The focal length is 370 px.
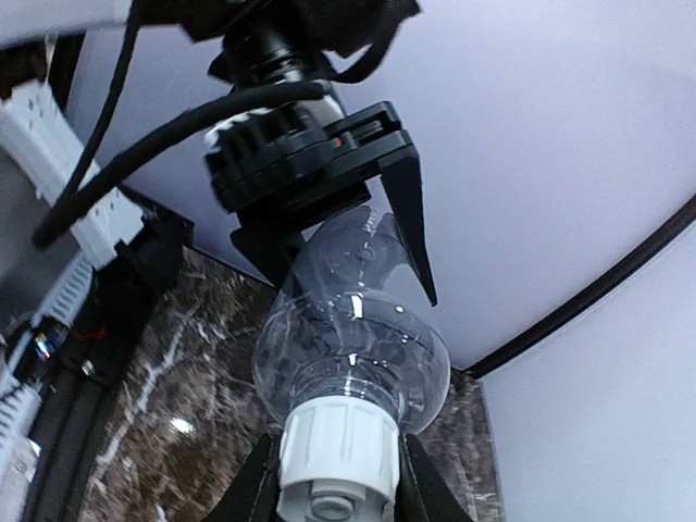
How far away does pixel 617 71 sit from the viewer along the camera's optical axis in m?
0.373

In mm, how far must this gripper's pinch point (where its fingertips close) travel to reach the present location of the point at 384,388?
23

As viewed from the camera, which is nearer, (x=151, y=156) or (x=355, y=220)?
(x=151, y=156)

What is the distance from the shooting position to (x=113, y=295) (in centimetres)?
32.6

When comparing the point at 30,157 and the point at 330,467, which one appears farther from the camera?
the point at 30,157

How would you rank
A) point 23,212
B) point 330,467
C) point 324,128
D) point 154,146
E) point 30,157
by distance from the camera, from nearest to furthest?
point 330,467 → point 154,146 → point 324,128 → point 30,157 → point 23,212

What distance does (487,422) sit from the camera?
72.1cm

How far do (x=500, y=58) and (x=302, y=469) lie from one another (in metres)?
0.484

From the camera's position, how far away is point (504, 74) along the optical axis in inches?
15.87

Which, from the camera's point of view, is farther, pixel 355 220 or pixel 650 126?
pixel 650 126

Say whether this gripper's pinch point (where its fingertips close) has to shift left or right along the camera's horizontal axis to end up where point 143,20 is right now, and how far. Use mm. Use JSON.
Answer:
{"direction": "left", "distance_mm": 115}

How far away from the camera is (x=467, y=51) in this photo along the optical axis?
0.388 meters

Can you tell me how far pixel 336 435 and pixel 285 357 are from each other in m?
0.042

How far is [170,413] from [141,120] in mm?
402

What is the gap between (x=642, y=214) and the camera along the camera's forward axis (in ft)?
1.756

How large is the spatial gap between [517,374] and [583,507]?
347mm

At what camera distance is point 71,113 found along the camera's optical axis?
0.438m

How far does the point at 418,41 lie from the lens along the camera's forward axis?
0.384m

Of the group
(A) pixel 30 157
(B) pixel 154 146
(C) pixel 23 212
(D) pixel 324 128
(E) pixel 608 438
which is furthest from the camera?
(E) pixel 608 438

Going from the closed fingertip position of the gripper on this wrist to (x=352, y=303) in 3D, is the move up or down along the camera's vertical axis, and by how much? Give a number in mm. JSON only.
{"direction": "up", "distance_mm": 38}

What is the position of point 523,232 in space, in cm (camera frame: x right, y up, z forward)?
(31.4, 5.1, 57.6)

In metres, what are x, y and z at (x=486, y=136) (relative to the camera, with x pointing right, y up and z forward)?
(0.204, 0.172, 0.465)

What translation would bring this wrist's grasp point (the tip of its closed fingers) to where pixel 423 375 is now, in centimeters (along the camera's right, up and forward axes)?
(2.8, 1.4, 2.5)

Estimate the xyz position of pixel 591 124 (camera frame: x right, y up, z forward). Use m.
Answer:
(0.372, 0.202, 0.434)

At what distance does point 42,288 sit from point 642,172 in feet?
2.988

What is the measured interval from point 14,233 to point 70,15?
34.0 cm

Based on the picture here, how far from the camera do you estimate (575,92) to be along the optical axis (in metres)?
0.406
